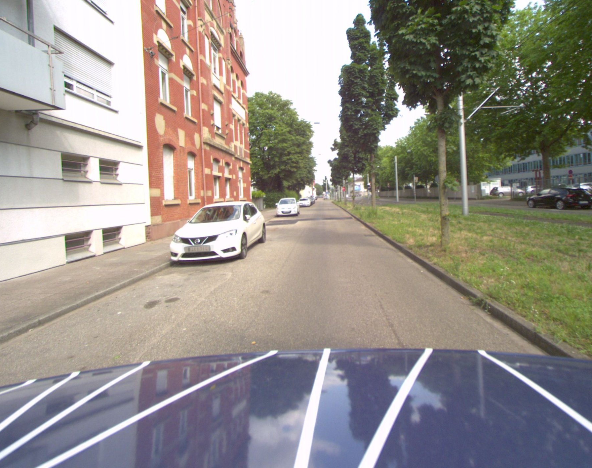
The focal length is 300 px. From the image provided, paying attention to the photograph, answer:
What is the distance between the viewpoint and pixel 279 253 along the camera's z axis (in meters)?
9.27

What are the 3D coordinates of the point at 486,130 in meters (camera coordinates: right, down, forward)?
(18.06, -9.73, 25.76)

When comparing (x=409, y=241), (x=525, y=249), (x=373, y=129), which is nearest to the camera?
(x=525, y=249)

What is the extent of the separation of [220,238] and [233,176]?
14620 millimetres

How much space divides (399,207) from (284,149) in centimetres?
2017

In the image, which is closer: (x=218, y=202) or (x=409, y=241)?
(x=409, y=241)

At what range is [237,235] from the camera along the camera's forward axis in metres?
7.87

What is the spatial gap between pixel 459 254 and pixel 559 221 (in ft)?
30.5

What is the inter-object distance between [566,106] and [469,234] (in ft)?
64.3

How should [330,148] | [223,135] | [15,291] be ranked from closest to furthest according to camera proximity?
1. [15,291]
2. [223,135]
3. [330,148]

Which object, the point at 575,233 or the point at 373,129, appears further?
the point at 373,129

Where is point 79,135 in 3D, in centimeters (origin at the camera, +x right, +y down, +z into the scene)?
(-573, -266, 846)

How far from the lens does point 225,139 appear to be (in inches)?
784

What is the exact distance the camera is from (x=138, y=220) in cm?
1114

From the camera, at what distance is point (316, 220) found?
790 inches

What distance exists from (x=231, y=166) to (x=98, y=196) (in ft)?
40.0

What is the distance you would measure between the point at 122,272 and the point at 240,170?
1771 centimetres

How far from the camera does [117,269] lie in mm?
8170

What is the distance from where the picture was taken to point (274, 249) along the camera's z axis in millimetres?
10065

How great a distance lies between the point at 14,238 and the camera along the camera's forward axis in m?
7.02

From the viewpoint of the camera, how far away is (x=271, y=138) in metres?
40.0

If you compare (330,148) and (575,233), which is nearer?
(575,233)

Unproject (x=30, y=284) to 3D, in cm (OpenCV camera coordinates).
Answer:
(-548, 100, 712)
